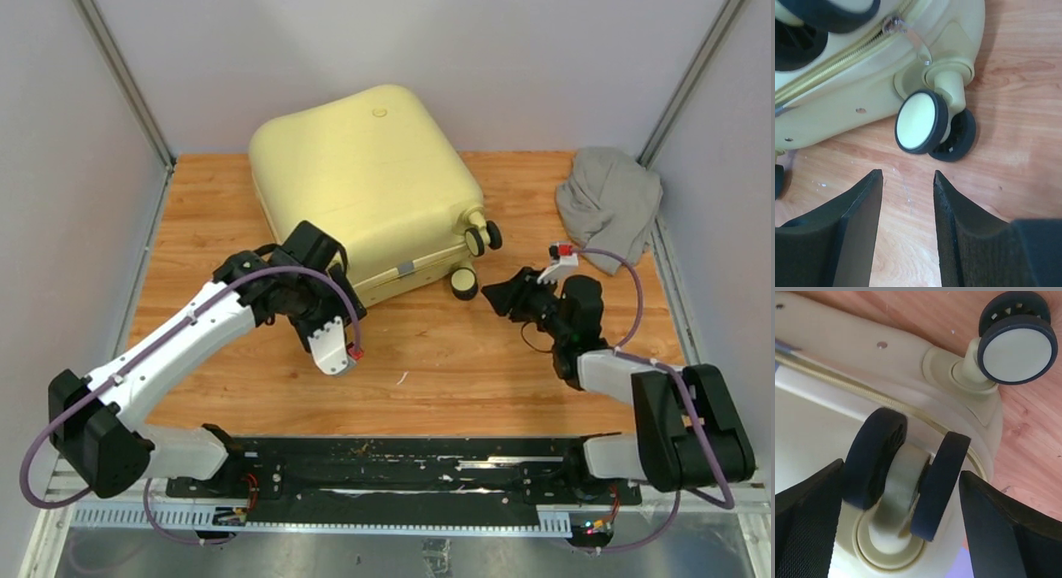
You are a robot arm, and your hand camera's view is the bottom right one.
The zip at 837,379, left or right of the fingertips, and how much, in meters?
0.050 meters to the left
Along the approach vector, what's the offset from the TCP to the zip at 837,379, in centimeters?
8.5 centimeters
